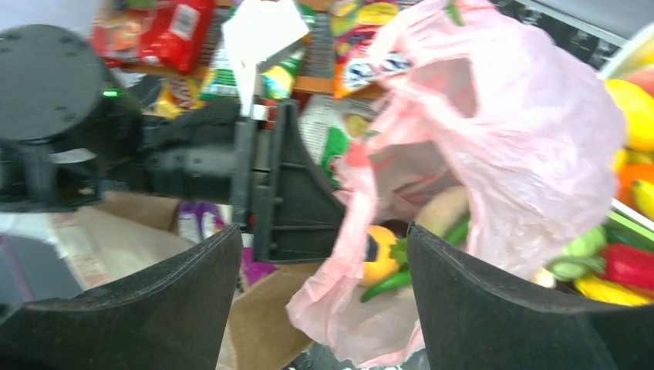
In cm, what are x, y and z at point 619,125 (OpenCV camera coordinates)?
(25.5, -5.5, 28.8)

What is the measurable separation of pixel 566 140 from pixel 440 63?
0.113m

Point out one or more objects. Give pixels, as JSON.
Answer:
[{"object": "yellow toy vegetable", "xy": [382, 254]}]

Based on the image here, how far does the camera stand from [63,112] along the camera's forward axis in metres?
0.141

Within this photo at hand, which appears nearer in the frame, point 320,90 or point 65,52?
point 65,52

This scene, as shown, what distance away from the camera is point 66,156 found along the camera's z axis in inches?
6.19

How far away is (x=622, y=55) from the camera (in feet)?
1.446

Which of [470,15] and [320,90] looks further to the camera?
[320,90]

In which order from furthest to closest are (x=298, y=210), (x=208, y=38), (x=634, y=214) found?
(x=208, y=38), (x=634, y=214), (x=298, y=210)

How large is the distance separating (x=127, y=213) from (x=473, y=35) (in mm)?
486

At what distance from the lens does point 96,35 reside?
451 mm

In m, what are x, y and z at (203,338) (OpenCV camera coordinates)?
(-0.038, 0.046, 0.102)

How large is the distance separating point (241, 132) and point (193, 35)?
13.03 inches

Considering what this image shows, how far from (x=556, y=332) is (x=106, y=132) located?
0.612ft

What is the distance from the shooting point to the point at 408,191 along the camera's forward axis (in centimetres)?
44.8

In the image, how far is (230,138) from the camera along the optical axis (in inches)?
8.40

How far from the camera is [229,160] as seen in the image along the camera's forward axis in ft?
0.689

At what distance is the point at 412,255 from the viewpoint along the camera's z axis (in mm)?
140
